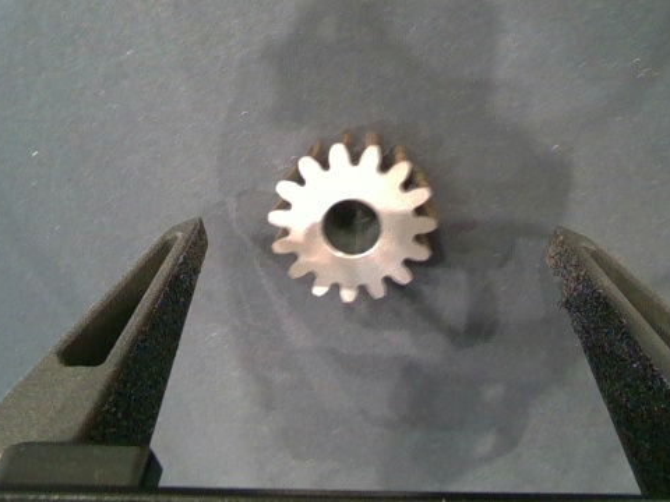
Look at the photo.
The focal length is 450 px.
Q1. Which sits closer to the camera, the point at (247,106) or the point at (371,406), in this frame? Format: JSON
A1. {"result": "point at (247,106)"}

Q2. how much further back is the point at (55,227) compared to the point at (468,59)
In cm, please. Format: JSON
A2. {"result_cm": 2.7}

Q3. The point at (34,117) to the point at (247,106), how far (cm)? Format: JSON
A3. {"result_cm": 6.6}

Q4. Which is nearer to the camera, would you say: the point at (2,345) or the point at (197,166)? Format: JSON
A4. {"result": "point at (197,166)"}

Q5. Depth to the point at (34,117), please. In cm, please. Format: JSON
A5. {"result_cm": 13.6}

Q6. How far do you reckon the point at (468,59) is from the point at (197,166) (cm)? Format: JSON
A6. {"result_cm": 8.4}

